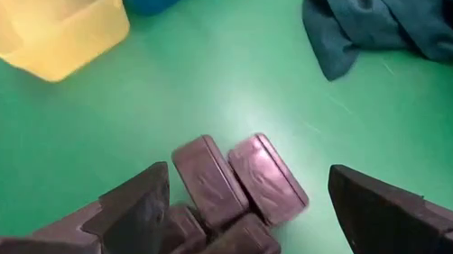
Question: Lining up with the dark green cloth at (425, 6) — what's the left/right and up/down move for the gripper?
Answer: Right by 18.4 cm; up by 6.5 cm.

Question: Camera-to-yellow tray at (44, 6) range?
Answer: 35.4 cm.

Question: How far do the fingertips need to slide left or right to match up with the yellow tray at (44, 6)?
Answer: Left by 22.8 cm.

Question: To aim straight at the yellow tray at (44, 6), how far up or down in the tool frame should the gripper travel?
Answer: Up by 6.7 cm.

